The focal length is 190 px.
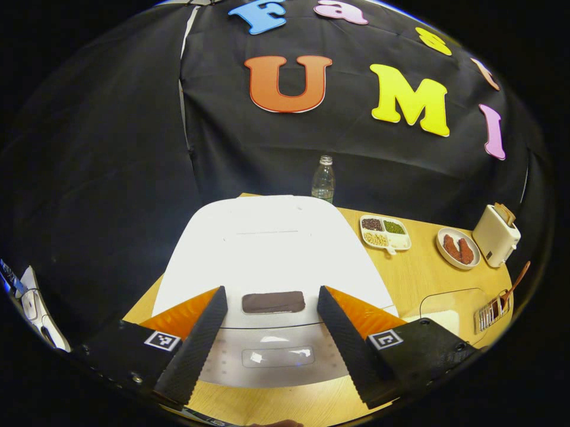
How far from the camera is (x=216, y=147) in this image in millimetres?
720

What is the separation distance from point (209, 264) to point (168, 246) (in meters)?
0.71

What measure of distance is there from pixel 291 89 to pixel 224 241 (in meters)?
0.63

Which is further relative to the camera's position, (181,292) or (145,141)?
(145,141)

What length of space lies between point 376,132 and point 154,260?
1.08 m

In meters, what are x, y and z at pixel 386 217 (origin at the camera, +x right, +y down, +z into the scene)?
(0.329, 0.015, 0.550)

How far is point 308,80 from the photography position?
1.669 ft

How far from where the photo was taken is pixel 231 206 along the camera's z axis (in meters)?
0.31

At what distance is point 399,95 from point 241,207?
27.10 inches

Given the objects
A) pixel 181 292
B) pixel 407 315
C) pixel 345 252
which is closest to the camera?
pixel 181 292

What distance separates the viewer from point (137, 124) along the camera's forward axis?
45.9cm

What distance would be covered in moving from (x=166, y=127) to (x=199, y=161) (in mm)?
241

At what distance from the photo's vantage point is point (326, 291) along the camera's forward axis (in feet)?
0.48

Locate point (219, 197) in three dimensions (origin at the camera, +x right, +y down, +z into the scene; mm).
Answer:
(-309, -88, 853)

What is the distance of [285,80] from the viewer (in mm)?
523

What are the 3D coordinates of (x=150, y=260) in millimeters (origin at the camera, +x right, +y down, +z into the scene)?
(-600, 234, 668)

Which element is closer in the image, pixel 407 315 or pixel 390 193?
pixel 407 315

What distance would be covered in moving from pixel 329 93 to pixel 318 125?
0.487 ft

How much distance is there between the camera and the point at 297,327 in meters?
0.14

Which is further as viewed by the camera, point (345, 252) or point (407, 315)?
point (407, 315)

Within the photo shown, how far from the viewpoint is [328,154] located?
2.120ft

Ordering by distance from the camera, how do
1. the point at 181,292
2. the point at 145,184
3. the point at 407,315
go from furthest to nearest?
1. the point at 145,184
2. the point at 407,315
3. the point at 181,292

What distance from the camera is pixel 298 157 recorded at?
2.228ft
